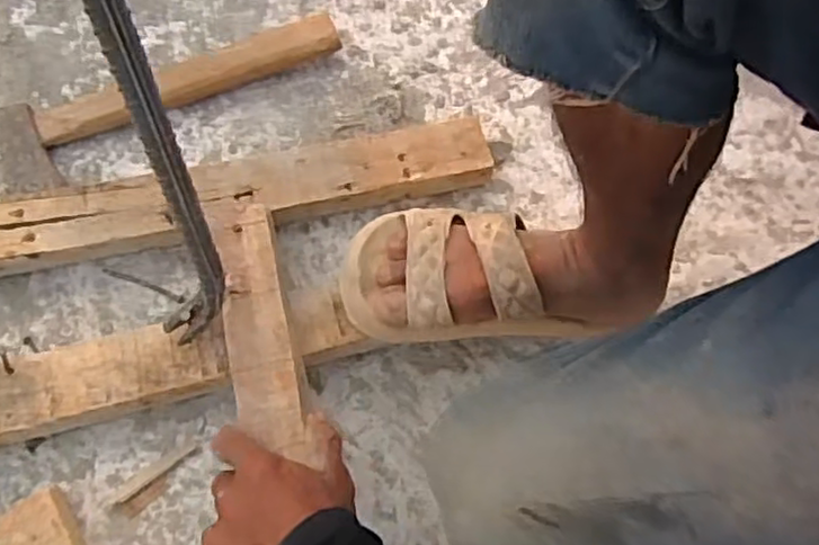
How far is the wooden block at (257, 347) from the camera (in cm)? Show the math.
Opposite edges: (239, 199), (282, 454)
True size ≈ 19.5 cm
Apparent size = √((282 - 239)² + (454 - 199)²) = 259 px
Focal length ≈ 740 px
Distance from the camera = focal length × true size / apparent size = 740 × 19.5 / 259 = 55.7 cm
